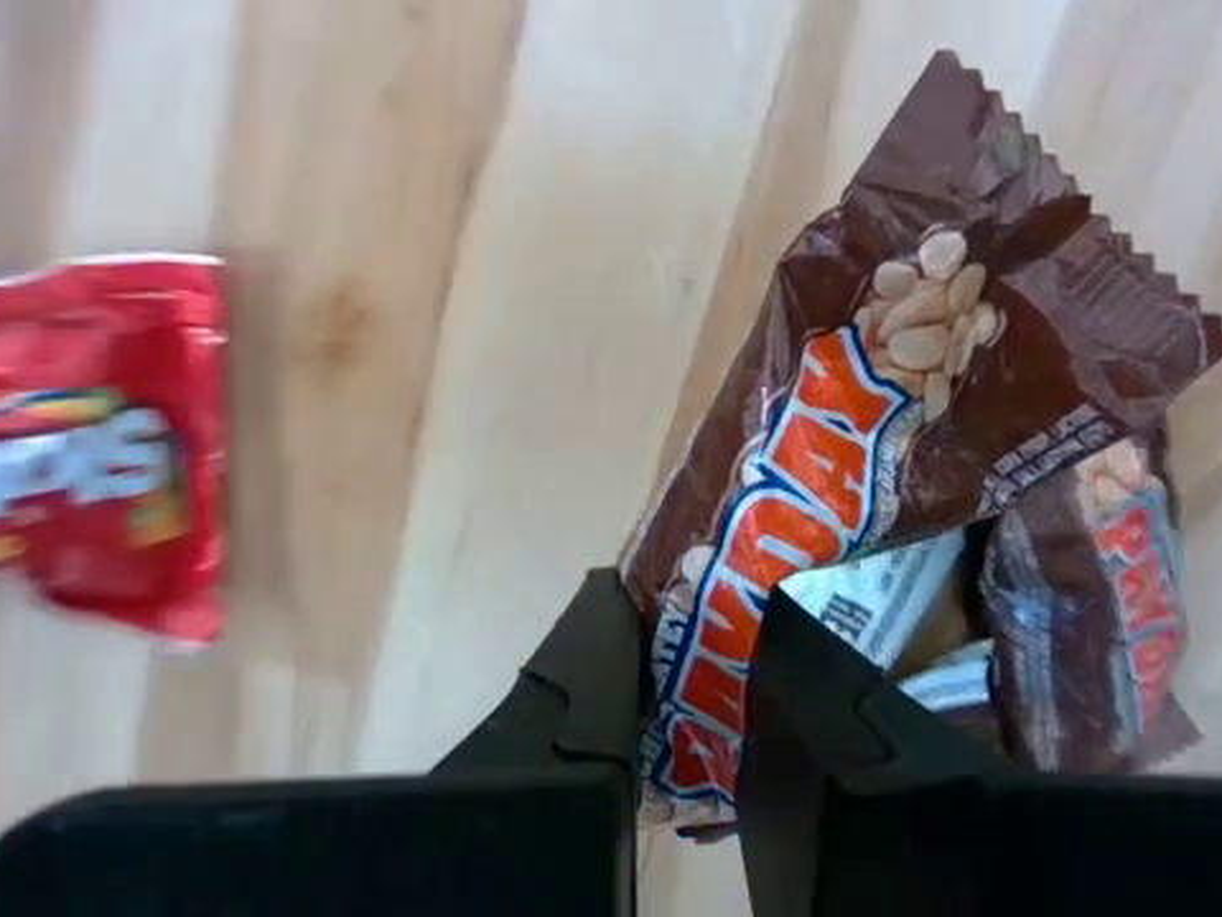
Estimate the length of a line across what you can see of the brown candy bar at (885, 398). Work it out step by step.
Physical size ≈ 6.4 cm
Endpoints: (655, 628), (1087, 199)
Size in pixels = √((1087 - 655)² + (628 - 199)²) = 609 px
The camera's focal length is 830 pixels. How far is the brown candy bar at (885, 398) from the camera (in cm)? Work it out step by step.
Depth = focal length × physical size / size in pixels = 830 × 6.4 / 609 = 8.7 cm
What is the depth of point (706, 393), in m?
0.157
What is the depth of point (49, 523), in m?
0.131
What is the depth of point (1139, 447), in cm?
14.4
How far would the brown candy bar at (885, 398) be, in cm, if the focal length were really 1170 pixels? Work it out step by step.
Depth = focal length × physical size / size in pixels = 1170 × 6.4 / 609 = 12.3 cm
